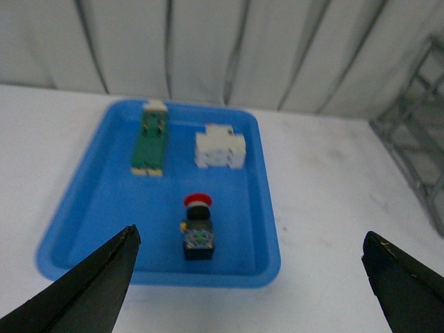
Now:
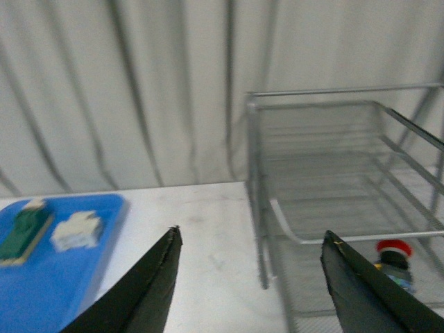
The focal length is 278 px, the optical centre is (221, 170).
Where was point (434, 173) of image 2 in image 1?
out of view
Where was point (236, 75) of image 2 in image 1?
out of view
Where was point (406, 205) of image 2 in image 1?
out of view
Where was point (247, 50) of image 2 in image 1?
out of view
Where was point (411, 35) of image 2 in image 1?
out of view
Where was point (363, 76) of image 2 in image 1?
out of view
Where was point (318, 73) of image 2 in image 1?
out of view
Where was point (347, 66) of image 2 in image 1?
out of view
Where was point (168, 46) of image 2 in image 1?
out of view
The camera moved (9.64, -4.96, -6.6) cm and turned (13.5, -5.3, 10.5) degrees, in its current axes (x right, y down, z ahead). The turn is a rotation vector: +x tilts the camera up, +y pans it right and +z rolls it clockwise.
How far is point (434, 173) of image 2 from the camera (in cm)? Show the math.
In image 1: out of view, so can't triangulate
Depth: about 42.0 cm
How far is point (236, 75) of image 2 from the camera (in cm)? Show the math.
In image 1: out of view, so can't triangulate
Depth: about 49.6 cm
